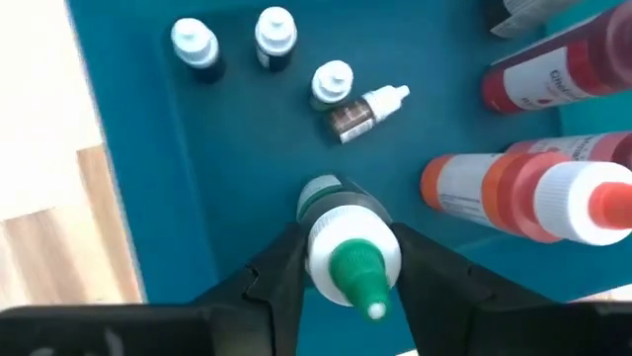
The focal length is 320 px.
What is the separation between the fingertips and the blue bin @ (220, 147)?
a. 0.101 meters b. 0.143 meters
a.
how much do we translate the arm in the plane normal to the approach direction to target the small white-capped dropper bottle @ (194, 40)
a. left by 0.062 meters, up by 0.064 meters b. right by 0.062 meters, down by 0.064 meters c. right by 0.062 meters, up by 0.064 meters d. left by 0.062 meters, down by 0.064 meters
a.
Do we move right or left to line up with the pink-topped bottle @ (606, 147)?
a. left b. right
b.
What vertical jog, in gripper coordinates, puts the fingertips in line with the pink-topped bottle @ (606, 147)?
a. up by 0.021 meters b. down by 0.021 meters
a.
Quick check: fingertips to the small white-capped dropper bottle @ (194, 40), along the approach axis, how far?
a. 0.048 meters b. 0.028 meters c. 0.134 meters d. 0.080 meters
a.
